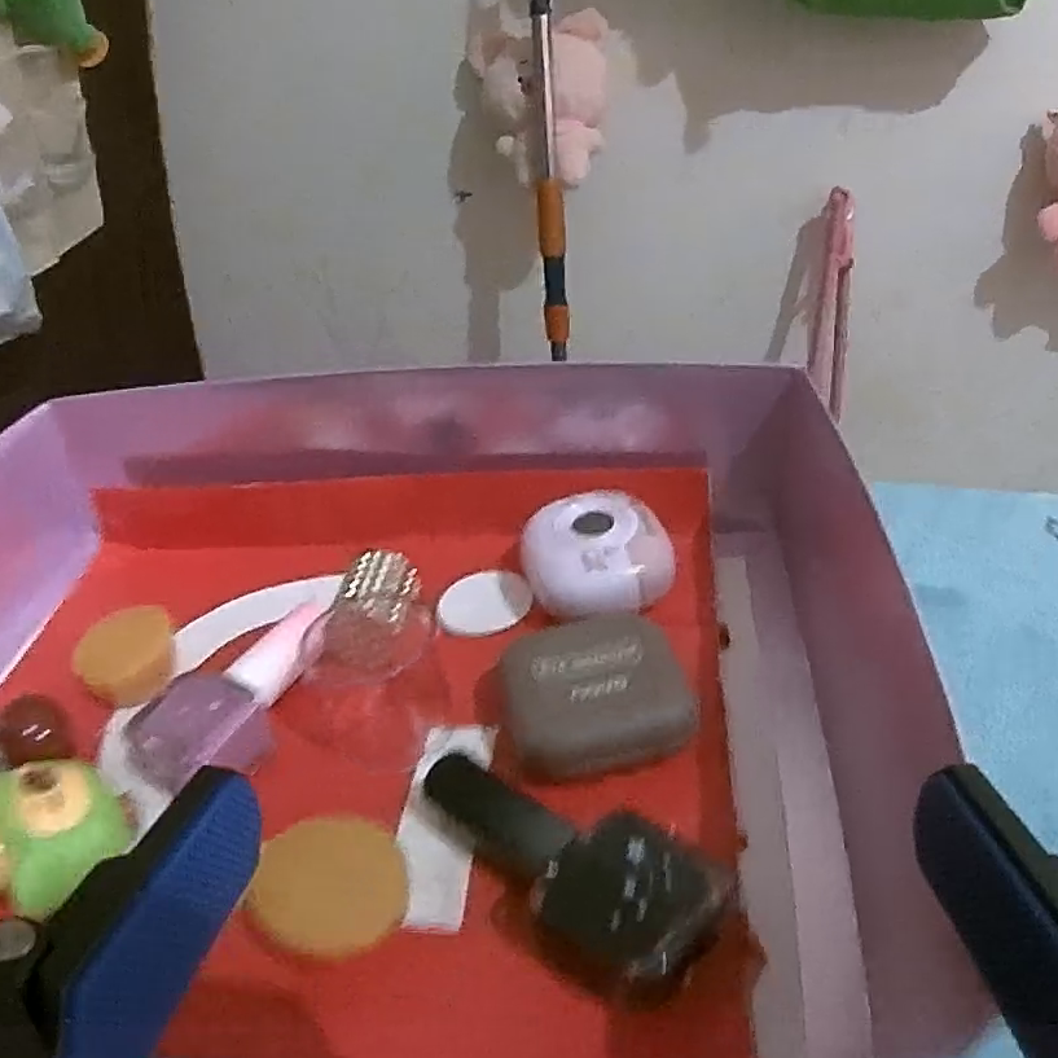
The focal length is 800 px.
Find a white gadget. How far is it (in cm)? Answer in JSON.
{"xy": [597, 554], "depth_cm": 24.4}
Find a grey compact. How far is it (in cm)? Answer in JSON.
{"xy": [597, 697], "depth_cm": 20.1}
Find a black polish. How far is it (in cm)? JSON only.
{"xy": [584, 865], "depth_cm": 15.7}
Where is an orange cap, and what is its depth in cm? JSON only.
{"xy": [124, 658], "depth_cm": 22.6}
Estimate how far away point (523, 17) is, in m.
0.92
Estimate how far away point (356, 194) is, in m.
1.10
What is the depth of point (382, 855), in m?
0.17
